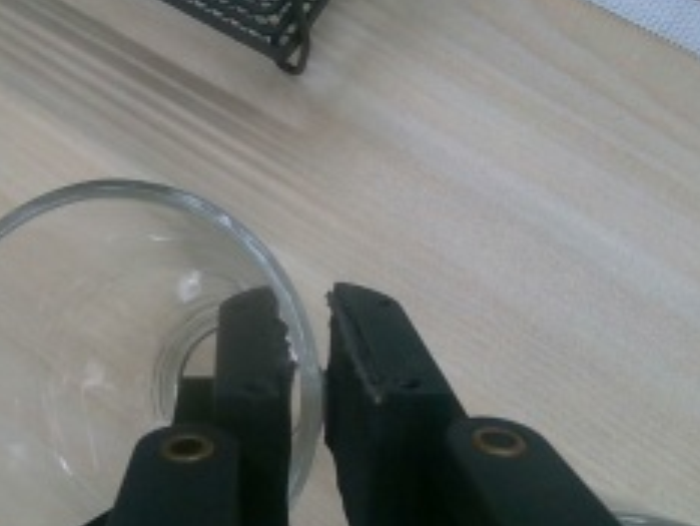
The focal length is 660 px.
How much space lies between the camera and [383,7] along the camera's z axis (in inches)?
8.51

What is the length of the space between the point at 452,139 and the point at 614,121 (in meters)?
0.046

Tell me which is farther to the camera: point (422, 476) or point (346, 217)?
point (346, 217)

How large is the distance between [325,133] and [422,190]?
0.115 feet

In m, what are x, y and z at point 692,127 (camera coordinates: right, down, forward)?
(0.096, -0.038, 0.207)

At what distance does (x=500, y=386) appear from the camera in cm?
19.6

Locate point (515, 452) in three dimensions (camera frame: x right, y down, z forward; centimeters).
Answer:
(1.7, 2.0, 7.3)

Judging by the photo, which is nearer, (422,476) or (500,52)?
(422,476)

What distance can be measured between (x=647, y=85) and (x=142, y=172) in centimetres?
15.5

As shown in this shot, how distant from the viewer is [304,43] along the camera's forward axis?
0.645ft

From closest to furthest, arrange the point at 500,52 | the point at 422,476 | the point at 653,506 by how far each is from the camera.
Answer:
the point at 422,476 → the point at 653,506 → the point at 500,52

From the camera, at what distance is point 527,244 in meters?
0.202

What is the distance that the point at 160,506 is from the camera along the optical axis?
5.9 cm

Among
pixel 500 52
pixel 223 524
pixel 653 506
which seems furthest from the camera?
pixel 500 52

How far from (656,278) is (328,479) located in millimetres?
109

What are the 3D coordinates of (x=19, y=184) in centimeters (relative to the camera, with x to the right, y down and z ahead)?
(-11.3, -2.7, 21.1)

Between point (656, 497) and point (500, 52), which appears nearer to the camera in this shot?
point (656, 497)

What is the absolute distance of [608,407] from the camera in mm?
194

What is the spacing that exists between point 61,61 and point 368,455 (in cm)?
19.6

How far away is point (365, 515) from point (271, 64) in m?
0.168

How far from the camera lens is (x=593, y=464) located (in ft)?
0.627

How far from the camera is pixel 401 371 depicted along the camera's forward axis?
8.3cm

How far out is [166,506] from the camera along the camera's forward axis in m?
0.060
